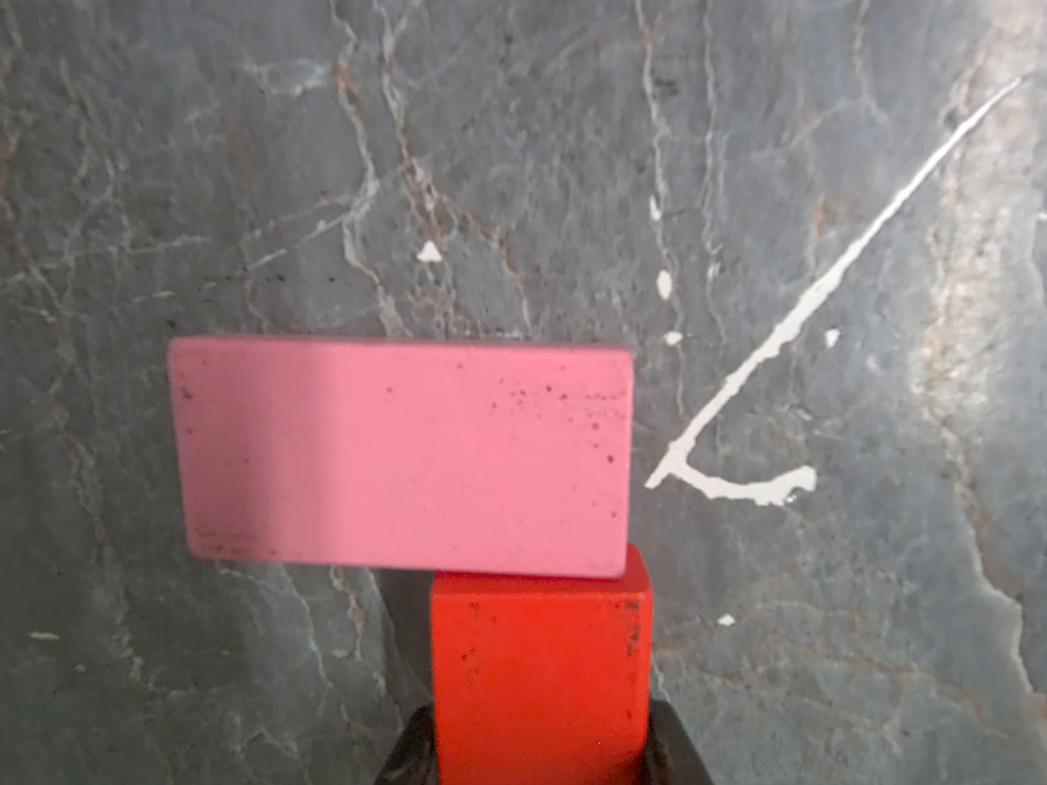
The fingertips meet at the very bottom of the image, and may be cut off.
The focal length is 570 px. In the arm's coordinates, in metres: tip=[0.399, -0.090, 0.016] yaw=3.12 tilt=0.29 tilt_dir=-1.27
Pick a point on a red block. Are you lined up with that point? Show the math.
Red block: at (538, 646)
Where the gripper would land: (545, 749)
Gap right in the picture ≈ 0.001 m
Gap up in the picture ≈ 0.027 m
Picture right, in the arm's axes = (cos(yaw), sin(yaw)) = (cos(3.12), sin(3.12)) = (-1.000, 0.022)
Picture up, in the arm's axes = (-sin(yaw), cos(yaw)) = (-0.022, -1.000)
Move = gap right × picture right + gap up × picture up = 0.001 × (-1.000, 0.022) + 0.027 × (-0.022, -1.000) = (-0.002, -0.027) m
Target = tip + move = (0.399, -0.090) + (-0.002, -0.027) = (0.397, -0.117) m
Distance to move = √((-0.002)² + (-0.027)²) = 0.027 m
Lined up (within 0.02 m)? 0.027 ≥ 0.02, so no
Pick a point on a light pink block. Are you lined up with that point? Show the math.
Light pink block: at (403, 453)
Where the gripper would land: (545, 749)
Gap right in the picture ≈ -0.017 m
Gap up in the picture ≈ 0.050 m
Picture right, in the arm's axes = (cos(yaw), sin(yaw)) = (cos(3.12), sin(3.12)) = (-1.000, 0.022)
Picture up, in the arm's axes = (-sin(yaw), cos(yaw)) = (-0.022, -1.000)
Move = gap right × picture right + gap up × picture up = -0.017 × (-1.000, 0.022) + 0.050 × (-0.022, -1.000) = (0.016, -0.050) m
Target = tip + move = (0.399, -0.090) + (0.016, -0.050) = (0.415, -0.140) m
Distance to move = √(0.016² + (-0.050)²) = 0.052 m
Lined up (within 0.02 m)? 0.052 ≥ 0.02, so no
